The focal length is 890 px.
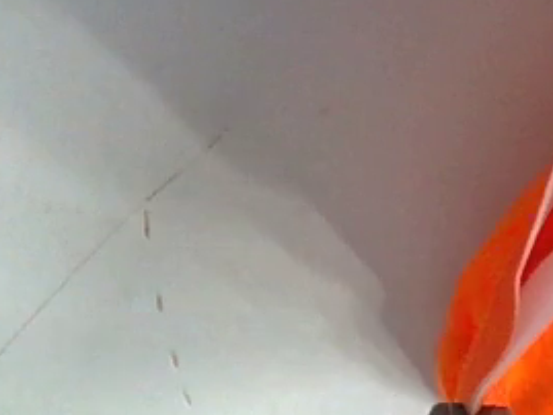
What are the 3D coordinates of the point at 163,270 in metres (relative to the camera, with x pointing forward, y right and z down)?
(0.214, -0.025, 0.015)

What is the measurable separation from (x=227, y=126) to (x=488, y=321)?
0.09 metres

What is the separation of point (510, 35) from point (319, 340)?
90mm

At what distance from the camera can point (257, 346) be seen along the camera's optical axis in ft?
0.74

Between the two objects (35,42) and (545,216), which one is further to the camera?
(545,216)

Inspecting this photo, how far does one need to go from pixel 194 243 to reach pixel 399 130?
55 millimetres

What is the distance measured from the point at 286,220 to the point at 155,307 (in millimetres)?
36

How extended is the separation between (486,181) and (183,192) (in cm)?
7.5

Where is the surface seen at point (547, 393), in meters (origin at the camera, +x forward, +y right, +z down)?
(0.243, 0.077, 0.053)

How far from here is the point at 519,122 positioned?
0.724 feet

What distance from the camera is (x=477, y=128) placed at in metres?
0.22

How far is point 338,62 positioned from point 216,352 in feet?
0.25

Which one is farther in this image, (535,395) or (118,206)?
(535,395)

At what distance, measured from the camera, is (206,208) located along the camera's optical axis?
0.693 feet

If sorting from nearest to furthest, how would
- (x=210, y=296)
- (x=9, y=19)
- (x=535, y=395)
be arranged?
(x=9, y=19), (x=210, y=296), (x=535, y=395)

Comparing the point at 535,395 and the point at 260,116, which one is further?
the point at 535,395

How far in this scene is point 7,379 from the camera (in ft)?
0.70

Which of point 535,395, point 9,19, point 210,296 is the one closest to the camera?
point 9,19

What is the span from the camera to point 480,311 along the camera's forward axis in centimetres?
23.2

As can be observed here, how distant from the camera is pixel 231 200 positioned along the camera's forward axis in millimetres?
212

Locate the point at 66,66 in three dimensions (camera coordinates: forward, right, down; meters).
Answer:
(0.196, -0.040, -0.027)

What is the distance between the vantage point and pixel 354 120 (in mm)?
212

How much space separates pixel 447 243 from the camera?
8.96 inches
